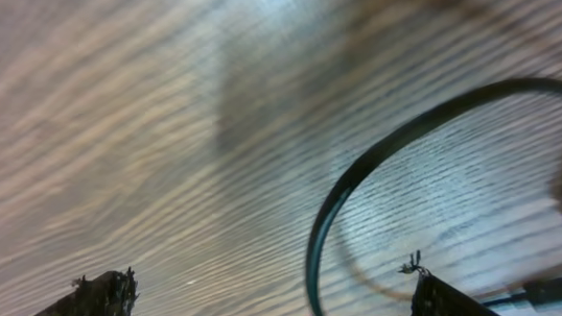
From the camera's point of view, is point (361, 115) more than 30 cm away?
Answer: No.
How much distance separates the camera from point (210, 140)? [centimeters] Leave out the unit.
Answer: 14.9
Give me the depth of point (396, 77). [centimeters] Leave out the unit.
Answer: 12.5
How much farther off is point (498, 247) than point (345, 114)? [centimeters] Leave out the unit.
Answer: 2.1
